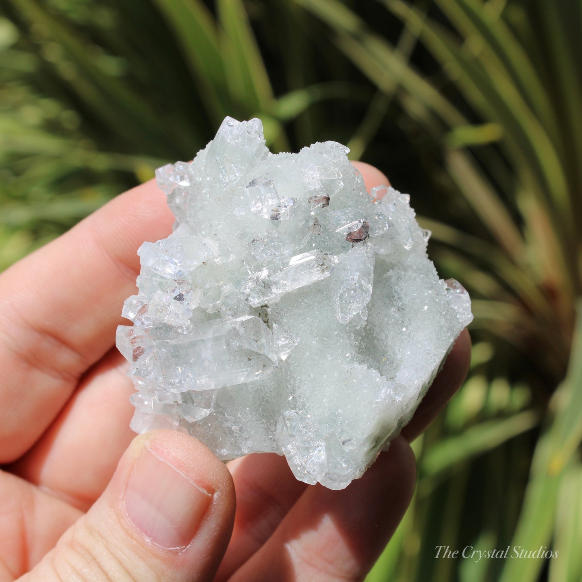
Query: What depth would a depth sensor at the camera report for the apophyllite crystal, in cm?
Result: ~12.1 cm
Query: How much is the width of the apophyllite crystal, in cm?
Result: ~5.2 cm
